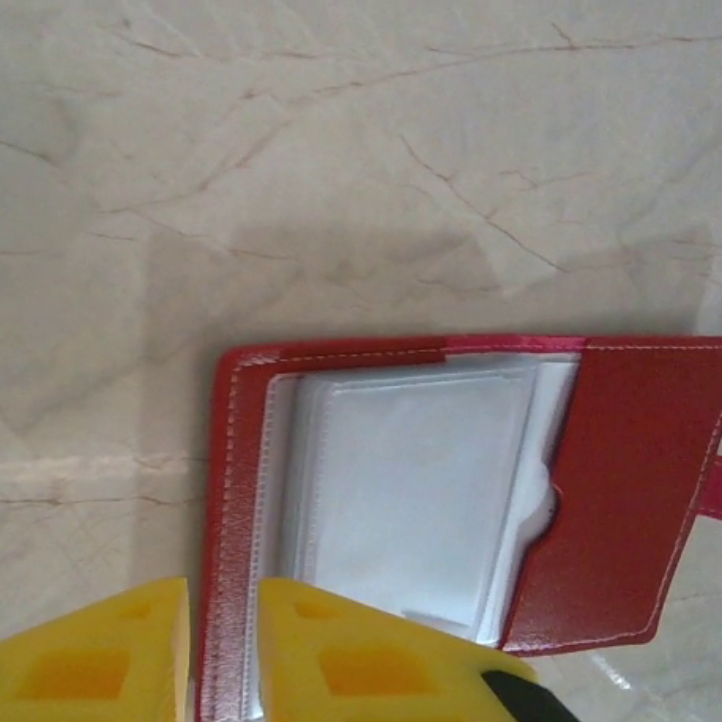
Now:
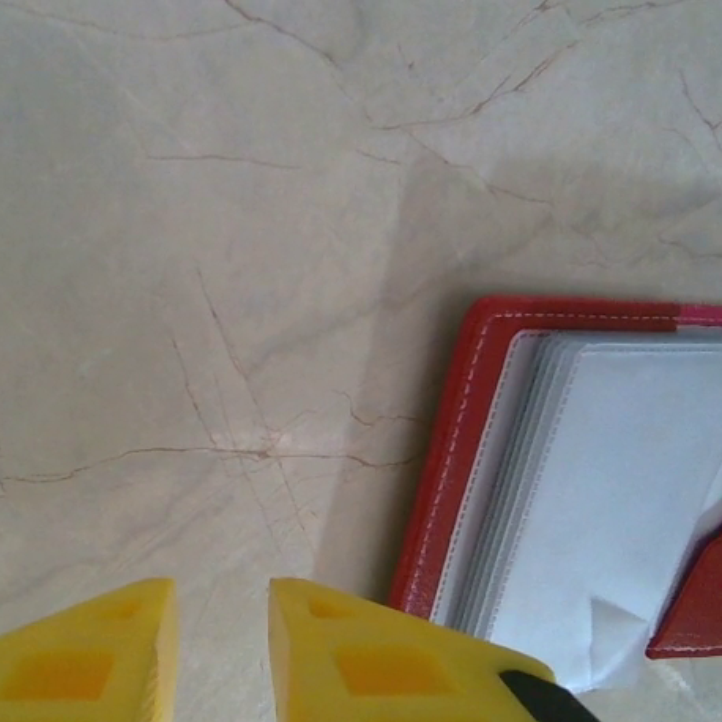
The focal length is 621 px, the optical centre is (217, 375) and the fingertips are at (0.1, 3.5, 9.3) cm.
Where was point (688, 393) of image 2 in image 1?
[459, 417]
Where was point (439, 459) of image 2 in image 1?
[217, 495]
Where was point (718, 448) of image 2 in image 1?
[504, 462]
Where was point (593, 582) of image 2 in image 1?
[404, 595]
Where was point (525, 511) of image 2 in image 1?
[310, 539]
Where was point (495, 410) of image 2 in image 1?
[268, 447]
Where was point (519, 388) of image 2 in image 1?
[288, 426]
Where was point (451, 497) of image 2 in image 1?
[240, 528]
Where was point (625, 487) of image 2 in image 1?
[415, 506]
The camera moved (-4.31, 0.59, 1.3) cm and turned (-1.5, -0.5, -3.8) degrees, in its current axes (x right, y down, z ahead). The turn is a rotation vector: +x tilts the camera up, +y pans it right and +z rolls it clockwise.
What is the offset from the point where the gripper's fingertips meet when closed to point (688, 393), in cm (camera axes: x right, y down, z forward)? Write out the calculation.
Same point in image 1: (459, 417)
Lens distortion: small
With the camera's turn undone = (459, 417) rotated by (1.5, 0.5, 3.8) degrees = (462, 417)
Parallax in x = 462 - 688 = -226 px
Pixels from centre = 462 - 217 = 245 px
Depth = (focal length * move right - pixels from centre * move ahead) / parallax = (621 * (-4.31) - 245 * 1.3) / (-226) = (-2676.51 - 318.5) / (-226) = -2995.01 / (-226) = 13.3 cm
Right of the camera = (x - centre x) * depth / focal length = (688 - 217) * 13.3 / 621 = 10.1 cm
Down from the camera = (y - centre y) * depth / focal length = (393 - 375) * 13.3 / 621 = 0.4 cm
From the fingertips = (right, down, depth) - fingertips = (10.1, 0.4, 13.3) - (0.1, 3.5, 9.3) = (10.0, -3.1, 4.0) cm
Would the fingertips close on that exact spot? no
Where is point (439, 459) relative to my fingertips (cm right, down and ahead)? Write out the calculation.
Same point in image 1: (217, 495)
Lens distortion: small
With the camera's turn undone = (217, 495) rotated by (1.5, 0.5, 3.8) degrees = (215, 478)
Parallax in x = 215 - 439 = -224 px
Pixels from centre = 215 - 217 = -2 px
Depth = (focal length * move right - pixels from centre * move ahead) / parallax = (621 * (-4.31) - (-2) * 1.3) / (-224) = (-2676.51 - (-2.6)) / (-224) = -2673.91 / (-224) = 11.9 cm
Right of the camera = (x - centre x) * depth / focal length = (439 - 217) * 11.9 / 621 = 4.3 cm
Down from the camera = (y - centre y) * depth / focal length = (459 - 375) * 11.9 / 621 = 1.6 cm
From the fingertips = (right, down, depth) - fingertips = (4.3, 1.6, 11.9) - (0.1, 3.5, 9.3) = (4.2, -1.9, 2.6) cm
Would the fingertips close on that exact spot? no
